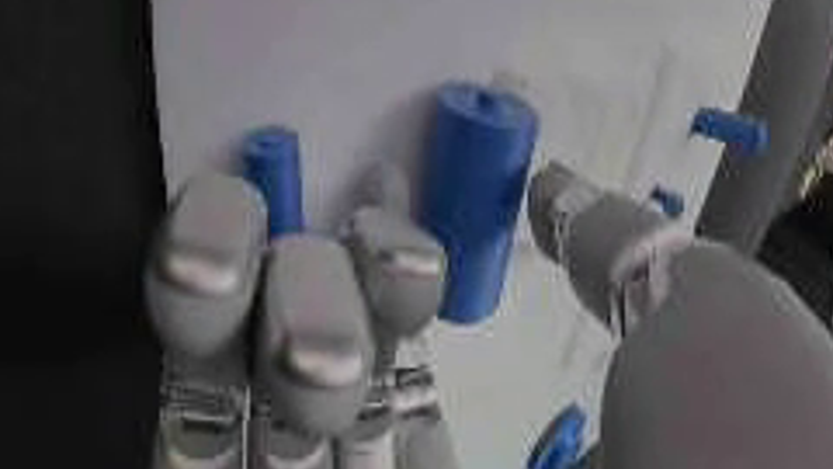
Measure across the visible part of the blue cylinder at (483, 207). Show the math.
Actual size: about 3.0 cm
Edge pixels: (426, 195), (517, 215)
Size in pixels = sqrt((517 - 426)^2 + (215 - 195)^2) = 93 px
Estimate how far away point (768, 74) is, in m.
0.37
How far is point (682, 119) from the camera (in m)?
0.26
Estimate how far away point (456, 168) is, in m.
0.14
